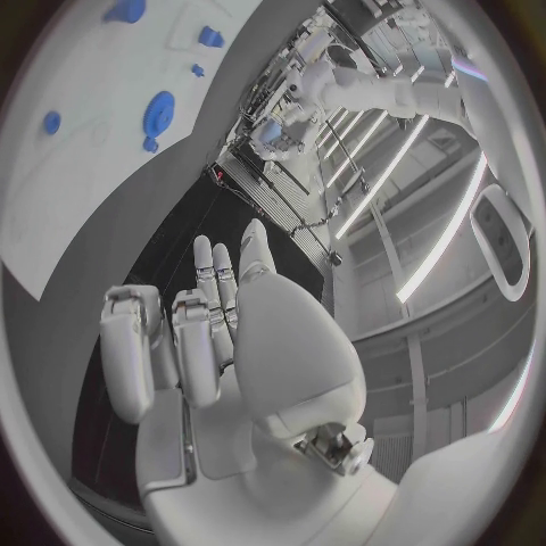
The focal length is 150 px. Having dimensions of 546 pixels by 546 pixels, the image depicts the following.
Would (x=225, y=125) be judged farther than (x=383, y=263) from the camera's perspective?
No

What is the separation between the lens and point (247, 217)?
1122mm

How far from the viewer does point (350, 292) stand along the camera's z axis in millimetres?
2490

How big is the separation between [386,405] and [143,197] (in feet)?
9.202

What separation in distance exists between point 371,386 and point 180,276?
261.7cm

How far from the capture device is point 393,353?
5.446 feet

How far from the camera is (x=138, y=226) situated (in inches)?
12.17

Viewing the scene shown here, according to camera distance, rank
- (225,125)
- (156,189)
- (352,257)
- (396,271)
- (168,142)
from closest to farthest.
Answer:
(168,142)
(156,189)
(225,125)
(396,271)
(352,257)

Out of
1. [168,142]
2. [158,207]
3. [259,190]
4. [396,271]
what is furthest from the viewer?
[396,271]

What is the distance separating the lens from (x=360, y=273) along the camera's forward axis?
2.699 m

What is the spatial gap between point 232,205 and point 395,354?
98.76 inches

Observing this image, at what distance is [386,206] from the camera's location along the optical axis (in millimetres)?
2705

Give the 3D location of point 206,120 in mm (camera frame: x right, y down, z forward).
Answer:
(-178, -353, 340)

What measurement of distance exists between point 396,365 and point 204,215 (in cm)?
267.6

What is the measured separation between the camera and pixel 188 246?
840 millimetres

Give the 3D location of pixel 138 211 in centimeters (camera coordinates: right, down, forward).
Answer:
(-30.2, -11.5, 27.2)

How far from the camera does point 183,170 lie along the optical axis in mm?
425

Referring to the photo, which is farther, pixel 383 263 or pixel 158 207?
pixel 383 263

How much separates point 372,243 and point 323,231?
1265 millimetres

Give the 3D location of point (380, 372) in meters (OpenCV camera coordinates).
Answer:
(1.659, 1.184, 1.725)

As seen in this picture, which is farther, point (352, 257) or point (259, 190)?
point (352, 257)

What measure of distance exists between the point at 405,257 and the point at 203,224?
3082 millimetres

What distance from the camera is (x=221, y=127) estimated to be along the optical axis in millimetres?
508
